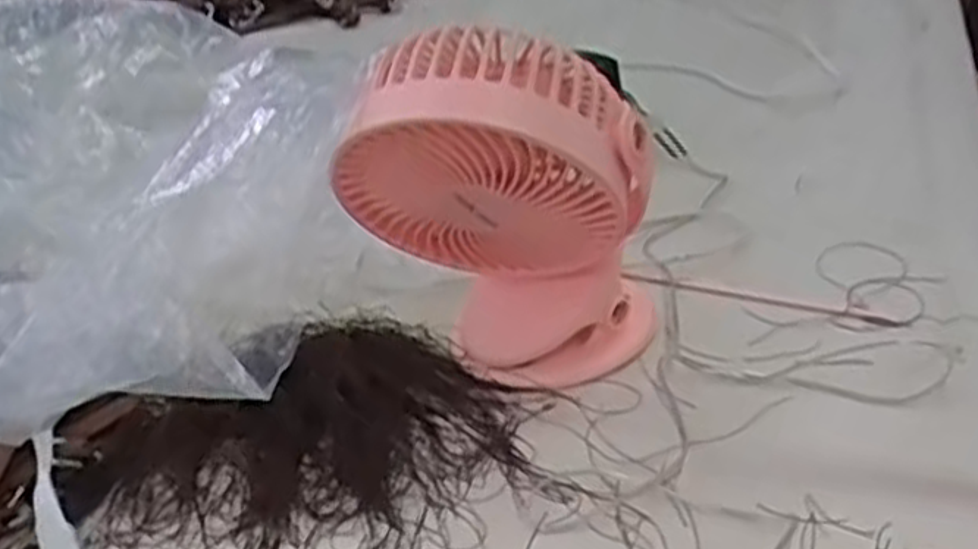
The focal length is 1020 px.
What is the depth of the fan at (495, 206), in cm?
49.6
